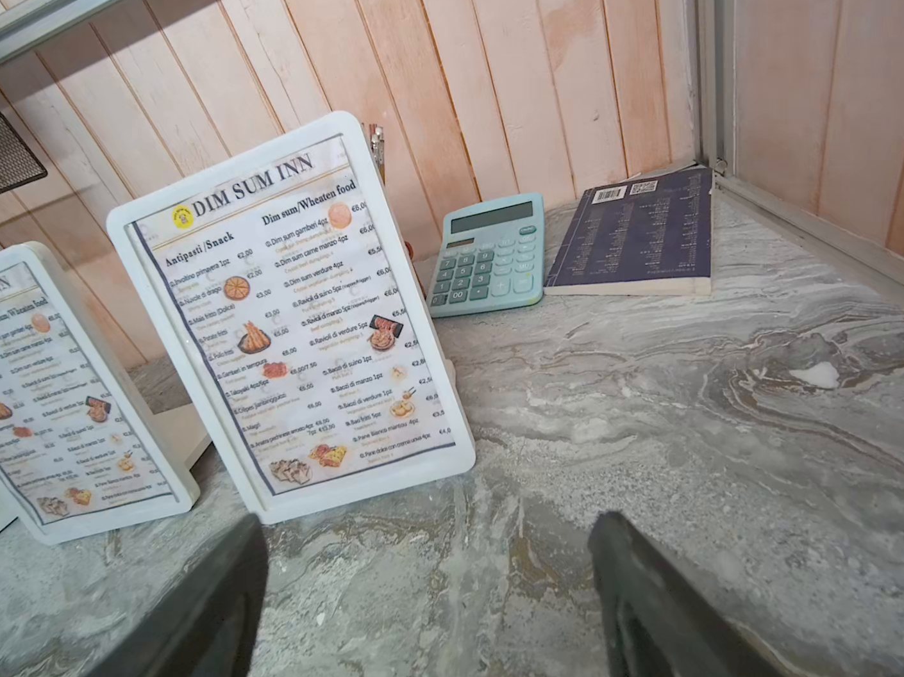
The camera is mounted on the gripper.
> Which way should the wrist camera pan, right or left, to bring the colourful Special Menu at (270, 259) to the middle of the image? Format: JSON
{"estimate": "left"}
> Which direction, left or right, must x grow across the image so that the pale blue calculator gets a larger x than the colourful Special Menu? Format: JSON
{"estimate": "right"}
